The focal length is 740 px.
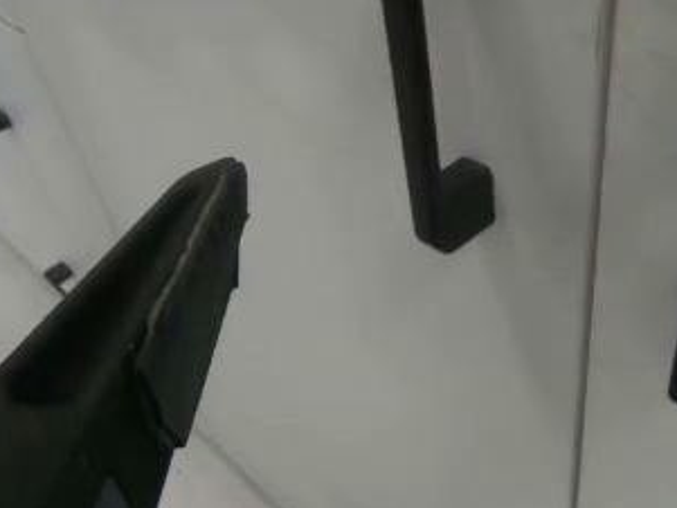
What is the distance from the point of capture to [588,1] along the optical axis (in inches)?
6.07

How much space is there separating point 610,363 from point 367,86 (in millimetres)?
116

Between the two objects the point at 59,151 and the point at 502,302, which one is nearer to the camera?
the point at 502,302

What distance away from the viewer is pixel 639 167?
0.556 ft

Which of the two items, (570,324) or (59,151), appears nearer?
(570,324)

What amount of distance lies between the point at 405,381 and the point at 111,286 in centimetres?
25.1

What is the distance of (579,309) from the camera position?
216mm

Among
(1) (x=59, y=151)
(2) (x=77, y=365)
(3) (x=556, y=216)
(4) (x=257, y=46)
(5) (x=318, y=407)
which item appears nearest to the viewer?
(2) (x=77, y=365)

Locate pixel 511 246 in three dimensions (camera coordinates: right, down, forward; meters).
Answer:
(0.053, -0.002, 0.224)

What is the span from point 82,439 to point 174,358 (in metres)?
0.02

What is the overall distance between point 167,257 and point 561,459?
21.5 centimetres

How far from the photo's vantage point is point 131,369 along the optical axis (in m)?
0.09

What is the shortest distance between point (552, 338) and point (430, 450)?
5.71 inches

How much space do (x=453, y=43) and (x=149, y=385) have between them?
0.13m

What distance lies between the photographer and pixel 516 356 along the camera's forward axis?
0.26 meters

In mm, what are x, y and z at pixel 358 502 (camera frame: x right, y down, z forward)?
(15, 163, 503)

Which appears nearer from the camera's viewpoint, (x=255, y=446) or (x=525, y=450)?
(x=525, y=450)

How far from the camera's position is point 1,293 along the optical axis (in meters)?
1.17

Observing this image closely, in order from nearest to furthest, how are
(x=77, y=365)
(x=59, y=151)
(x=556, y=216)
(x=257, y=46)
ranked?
(x=77, y=365)
(x=556, y=216)
(x=257, y=46)
(x=59, y=151)

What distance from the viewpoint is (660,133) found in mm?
159

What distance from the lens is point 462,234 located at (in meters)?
0.21

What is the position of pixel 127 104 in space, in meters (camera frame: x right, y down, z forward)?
(-0.110, -0.081, 0.414)

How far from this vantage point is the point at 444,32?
0.20 meters
